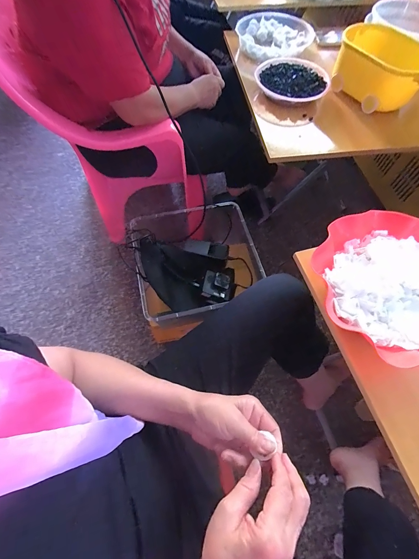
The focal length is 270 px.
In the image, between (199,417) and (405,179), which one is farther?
(405,179)

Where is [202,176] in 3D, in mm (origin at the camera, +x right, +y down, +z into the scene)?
(-23, -330, 867)

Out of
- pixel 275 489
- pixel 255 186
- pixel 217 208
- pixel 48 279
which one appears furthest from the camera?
pixel 255 186

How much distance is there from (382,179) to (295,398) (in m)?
0.89

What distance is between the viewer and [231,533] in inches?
10.05

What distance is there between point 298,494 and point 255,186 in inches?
42.58

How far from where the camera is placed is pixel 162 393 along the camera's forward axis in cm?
36.3

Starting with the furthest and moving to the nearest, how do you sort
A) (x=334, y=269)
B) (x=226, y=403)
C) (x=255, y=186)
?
(x=255, y=186) → (x=334, y=269) → (x=226, y=403)

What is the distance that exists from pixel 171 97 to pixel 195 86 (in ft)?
0.28

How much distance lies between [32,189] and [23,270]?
42.7 centimetres

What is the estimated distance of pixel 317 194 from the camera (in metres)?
1.01

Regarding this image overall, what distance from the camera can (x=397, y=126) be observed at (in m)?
0.95

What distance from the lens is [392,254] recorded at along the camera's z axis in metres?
0.40

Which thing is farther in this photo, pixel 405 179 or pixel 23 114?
pixel 23 114

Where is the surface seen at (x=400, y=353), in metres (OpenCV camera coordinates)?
(0.237, 0.092, 0.336)

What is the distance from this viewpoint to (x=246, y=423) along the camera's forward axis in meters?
0.33

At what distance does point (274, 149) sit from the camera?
2.578ft

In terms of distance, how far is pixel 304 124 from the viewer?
2.406 ft

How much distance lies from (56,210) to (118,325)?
23.00 inches

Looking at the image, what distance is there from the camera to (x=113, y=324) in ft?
3.10

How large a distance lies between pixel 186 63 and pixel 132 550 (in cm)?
104.6

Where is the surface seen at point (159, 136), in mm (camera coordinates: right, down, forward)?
(-125, -354, 669)

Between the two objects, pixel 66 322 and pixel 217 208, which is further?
pixel 66 322
